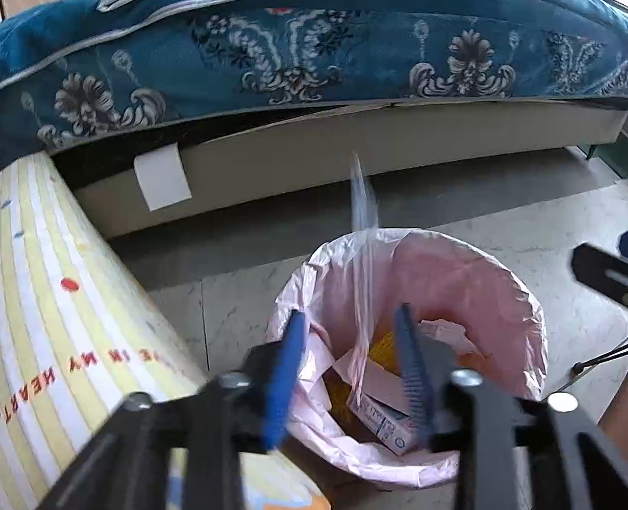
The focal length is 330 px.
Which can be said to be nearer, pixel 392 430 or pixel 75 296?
pixel 75 296

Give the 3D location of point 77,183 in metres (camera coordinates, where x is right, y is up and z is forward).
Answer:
(-0.408, 0.115, 0.442)

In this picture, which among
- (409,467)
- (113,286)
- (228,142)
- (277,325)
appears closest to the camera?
(409,467)

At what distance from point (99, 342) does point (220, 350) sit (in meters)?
0.436

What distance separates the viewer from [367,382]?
37.3 centimetres

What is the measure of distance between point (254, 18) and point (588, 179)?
110.7 cm

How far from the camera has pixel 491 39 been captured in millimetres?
388

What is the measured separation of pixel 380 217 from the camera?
73.6cm

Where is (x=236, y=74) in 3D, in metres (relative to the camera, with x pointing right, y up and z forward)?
(-0.109, 0.236, 0.379)

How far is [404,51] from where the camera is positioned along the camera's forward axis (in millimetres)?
398

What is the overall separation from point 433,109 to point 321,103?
0.223 metres

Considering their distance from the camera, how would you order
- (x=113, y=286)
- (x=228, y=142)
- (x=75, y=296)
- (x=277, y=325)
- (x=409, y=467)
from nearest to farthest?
(x=75, y=296) < (x=409, y=467) < (x=113, y=286) < (x=277, y=325) < (x=228, y=142)

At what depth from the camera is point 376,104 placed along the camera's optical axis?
49.4 cm

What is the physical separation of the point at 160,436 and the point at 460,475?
2.65 inches

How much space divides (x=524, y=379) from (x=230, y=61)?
0.490 meters

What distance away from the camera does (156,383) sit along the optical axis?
6.23 inches

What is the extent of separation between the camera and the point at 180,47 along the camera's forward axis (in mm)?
328

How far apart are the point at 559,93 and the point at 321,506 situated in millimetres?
799

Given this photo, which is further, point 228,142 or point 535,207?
point 535,207

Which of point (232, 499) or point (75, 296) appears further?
point (75, 296)

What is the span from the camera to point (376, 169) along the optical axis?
24.35 inches

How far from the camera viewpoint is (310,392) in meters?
0.333

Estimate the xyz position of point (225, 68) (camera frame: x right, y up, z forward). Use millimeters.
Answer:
(-122, 241, 369)
